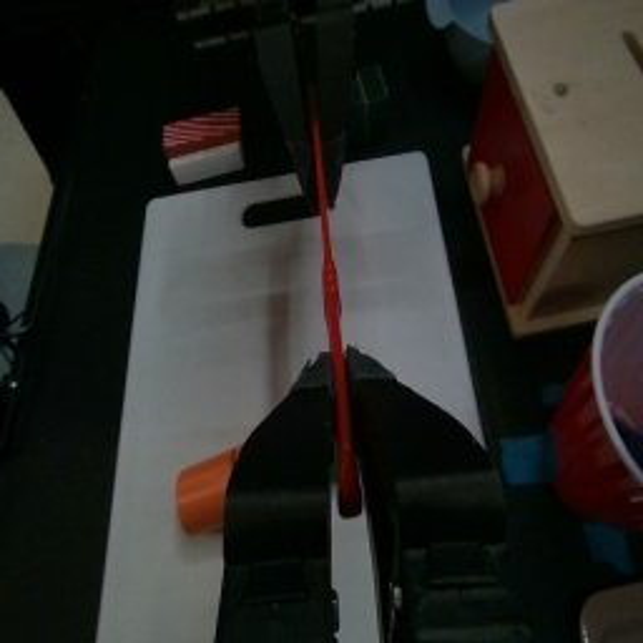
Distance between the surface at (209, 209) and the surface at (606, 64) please about 324 millimeters
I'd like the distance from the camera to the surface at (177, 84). about 465 millimeters
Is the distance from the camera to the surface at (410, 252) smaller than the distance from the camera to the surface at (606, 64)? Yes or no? no
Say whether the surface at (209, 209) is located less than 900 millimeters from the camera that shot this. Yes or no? yes
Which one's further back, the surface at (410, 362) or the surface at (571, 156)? the surface at (410, 362)
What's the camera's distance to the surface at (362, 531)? about 269 millimeters
